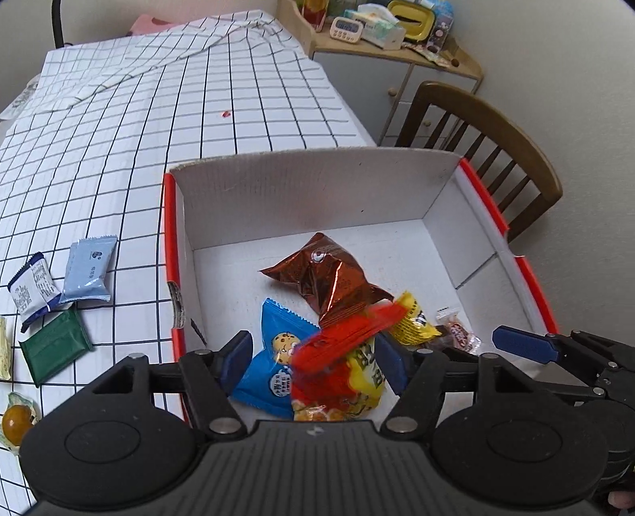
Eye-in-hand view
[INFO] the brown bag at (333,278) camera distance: 0.239m.
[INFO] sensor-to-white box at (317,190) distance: 0.272m.
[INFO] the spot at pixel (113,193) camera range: 0.307m.
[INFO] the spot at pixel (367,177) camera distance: 0.276m.
